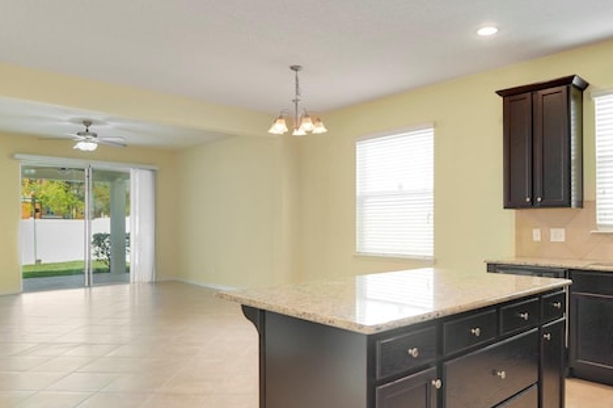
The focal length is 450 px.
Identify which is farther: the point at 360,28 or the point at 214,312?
the point at 214,312

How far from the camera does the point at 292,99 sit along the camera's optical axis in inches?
225

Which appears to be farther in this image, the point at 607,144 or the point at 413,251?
the point at 413,251

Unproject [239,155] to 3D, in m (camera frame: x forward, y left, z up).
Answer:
(7.84, 1.14, 0.82)

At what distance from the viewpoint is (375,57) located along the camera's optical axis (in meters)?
4.26

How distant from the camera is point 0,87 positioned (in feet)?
14.9

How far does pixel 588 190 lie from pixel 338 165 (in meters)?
3.17

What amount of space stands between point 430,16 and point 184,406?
10.8 feet

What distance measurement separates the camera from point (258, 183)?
7272 millimetres

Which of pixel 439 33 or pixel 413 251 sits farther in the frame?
pixel 413 251

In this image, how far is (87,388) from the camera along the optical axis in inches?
134

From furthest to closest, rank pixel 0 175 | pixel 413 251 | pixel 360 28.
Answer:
pixel 0 175 → pixel 413 251 → pixel 360 28

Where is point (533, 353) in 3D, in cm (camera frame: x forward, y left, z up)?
(225, -118, -77)

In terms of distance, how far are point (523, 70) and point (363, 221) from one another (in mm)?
2553

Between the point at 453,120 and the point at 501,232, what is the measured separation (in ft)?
4.33

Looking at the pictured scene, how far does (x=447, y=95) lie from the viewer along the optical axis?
493 cm

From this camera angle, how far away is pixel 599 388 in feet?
10.5

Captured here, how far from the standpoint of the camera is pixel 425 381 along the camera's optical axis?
166cm

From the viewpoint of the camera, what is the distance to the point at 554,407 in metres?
2.44

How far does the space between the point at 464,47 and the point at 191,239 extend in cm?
673

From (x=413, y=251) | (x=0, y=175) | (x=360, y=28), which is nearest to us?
(x=360, y=28)

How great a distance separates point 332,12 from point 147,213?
704 centimetres

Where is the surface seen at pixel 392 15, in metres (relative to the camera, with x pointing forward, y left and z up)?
(3.40, -0.64, 1.40)
